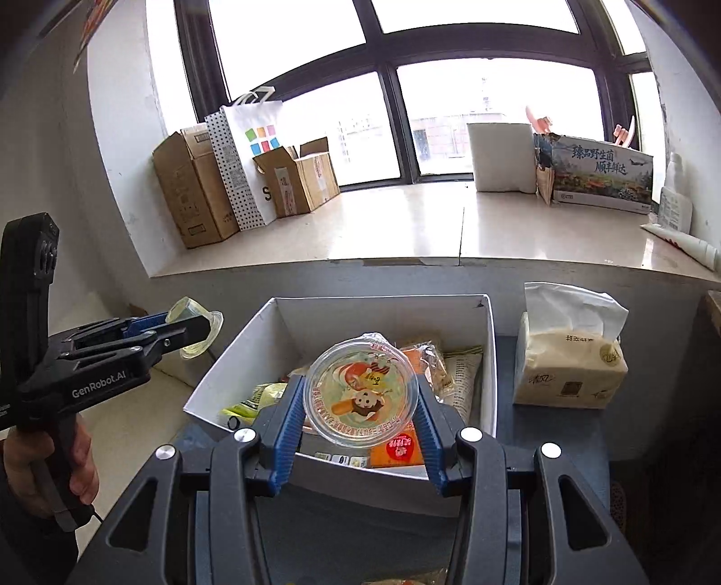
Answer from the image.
Prompt: What distance separates the surface at (251, 284) from the camera?
Options: 0.200 m | 0.532 m | 0.867 m | 0.327 m
Response: 0.532 m

Prompt: I'm checking: the surface at (568, 172) further than 0.2 m from the camera?
Options: No | Yes
Response: Yes

Prompt: Between the surface at (568, 172) and the surface at (516, 418), how far is it?
Options: 0.317 m | 0.116 m | 0.192 m | 0.524 m
Response: 0.524 m

Prompt: Between the surface at (516, 418) and the surface at (280, 170), how much farther out is the latter?
Options: 0.426 m | 0.223 m
Response: 0.426 m

Prompt: Is it more than 0.05 m from the camera to the surface at (375, 370)?
Options: Yes | No
Response: Yes

Prompt: closest to cam between the surface at (443, 161) and the surface at (343, 468)?
Options: the surface at (443, 161) | the surface at (343, 468)
Response: the surface at (343, 468)

Prompt: How far is the surface at (343, 468) from the surface at (280, 170)?
Options: 1.740 m | 1.149 m | 2.637 m | 0.758 m
Response: 0.758 m

Prompt: Between the surface at (443, 161) and the surface at (251, 284), what's the distance?
Options: 0.687 m | 2.849 m | 1.399 m
Response: 0.687 m

